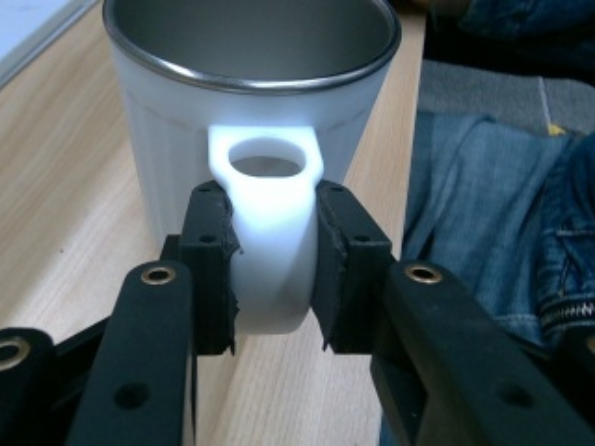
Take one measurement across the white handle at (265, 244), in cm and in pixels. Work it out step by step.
Actual span ≈ 5.3 cm
Opposite edges: (265, 127), (265, 333)
Apparent span = 333 - 127 = 206 px
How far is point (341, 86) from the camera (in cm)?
10.1
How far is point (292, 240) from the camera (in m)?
0.093
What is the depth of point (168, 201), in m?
0.149
